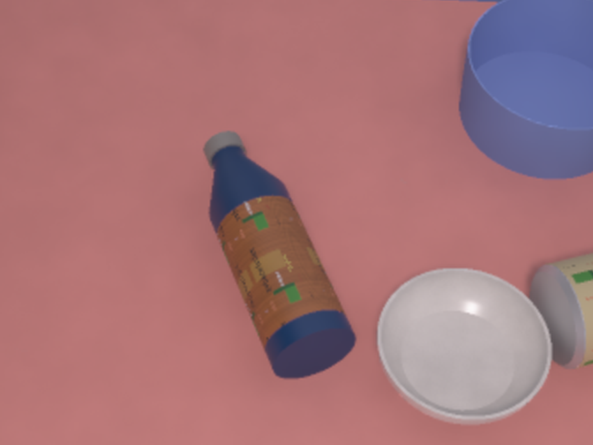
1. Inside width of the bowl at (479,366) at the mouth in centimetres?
11.4
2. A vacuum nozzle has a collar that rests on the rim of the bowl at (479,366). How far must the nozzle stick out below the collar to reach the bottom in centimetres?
2.6
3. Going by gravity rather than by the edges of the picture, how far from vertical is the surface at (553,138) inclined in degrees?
3
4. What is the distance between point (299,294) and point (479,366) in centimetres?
14.2
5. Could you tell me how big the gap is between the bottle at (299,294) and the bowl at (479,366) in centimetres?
1.5
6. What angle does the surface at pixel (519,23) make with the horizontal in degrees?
86
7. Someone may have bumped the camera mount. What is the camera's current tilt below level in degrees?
54
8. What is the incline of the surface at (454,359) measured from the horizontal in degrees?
0
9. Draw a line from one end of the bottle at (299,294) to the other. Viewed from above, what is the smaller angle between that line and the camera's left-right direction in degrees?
69
